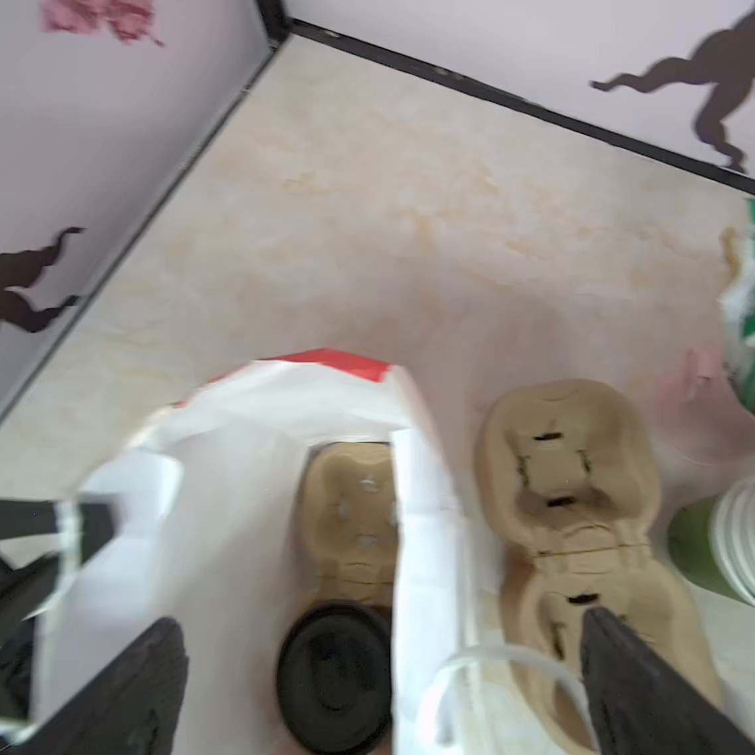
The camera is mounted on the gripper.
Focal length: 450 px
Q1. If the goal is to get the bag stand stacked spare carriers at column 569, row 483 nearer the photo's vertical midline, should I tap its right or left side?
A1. Right

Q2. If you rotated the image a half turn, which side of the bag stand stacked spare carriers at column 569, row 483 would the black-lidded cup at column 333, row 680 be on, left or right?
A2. Right

